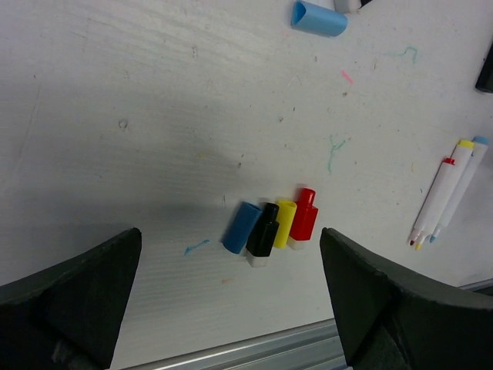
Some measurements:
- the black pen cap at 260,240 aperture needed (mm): 14
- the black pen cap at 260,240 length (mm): 35
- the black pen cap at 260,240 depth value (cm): 19
